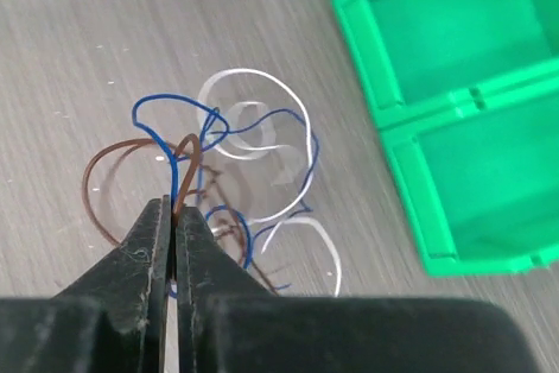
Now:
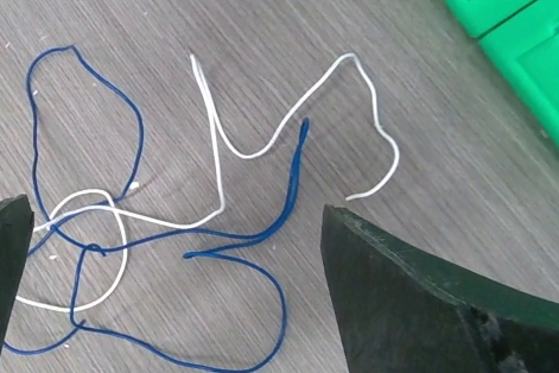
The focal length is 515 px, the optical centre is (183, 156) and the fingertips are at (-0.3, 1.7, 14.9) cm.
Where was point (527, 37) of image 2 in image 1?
[399, 139]
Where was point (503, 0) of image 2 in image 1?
[394, 116]
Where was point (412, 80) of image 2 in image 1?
[339, 142]
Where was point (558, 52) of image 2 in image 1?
[412, 152]
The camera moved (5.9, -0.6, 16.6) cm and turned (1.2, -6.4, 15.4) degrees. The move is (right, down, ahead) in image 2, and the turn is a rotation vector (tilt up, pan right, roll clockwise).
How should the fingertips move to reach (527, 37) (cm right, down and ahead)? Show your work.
Match in image 1: (399, 139)
Lens distortion: small
Without the rotation = (399, 139) rotated by (-1.2, 6.4, -15.4) degrees = (457, 81)
Parallax in x = 457 - 527 = -70 px
Pixels from centre = 457 - 183 = 274 px
Depth = (focal length * move right - pixels from centre * move ahead) / parallax = (515 * 5.9 - 274 * 16.6) / (-70) = (3038.5 - 4548.4) / (-70) = -1509.9 / (-70) = 21.6 cm
Right of the camera: about 14.6 cm
Down from the camera: about -5.0 cm
From the fingertips = (right, down, depth) - fingertips = (14.6, -5.0, 21.6) - (-0.3, 1.7, 14.9) = (14.9, -6.7, 6.7) cm
Would closing now pinch that exact spot? no
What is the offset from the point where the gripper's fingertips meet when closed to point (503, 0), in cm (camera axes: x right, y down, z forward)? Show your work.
Match in image 1: (394, 116)
Lens distortion: small
Without the rotation = (394, 116) rotated by (-1.2, 6.4, -15.4) degrees = (445, 60)
Parallax in y = 60 - 0 = 60 px
Pixels from centre = 60 - 156 = -96 px
Depth = (focal length * move down - pixels from centre * move ahead) / parallax = (515 * (-0.6) - (-96) * 16.6) / 60 = (-309 - (-1593.6)) / 60 = 1284.6 / 60 = 21.4 cm
Right of the camera: about 13.5 cm
Down from the camera: about -6.5 cm
From the fingertips = (right, down, depth) - fingertips = (13.5, -6.5, 21.4) - (-0.3, 1.7, 14.9) = (13.8, -8.2, 6.5) cm
Would closing now pinch that exact spot? no
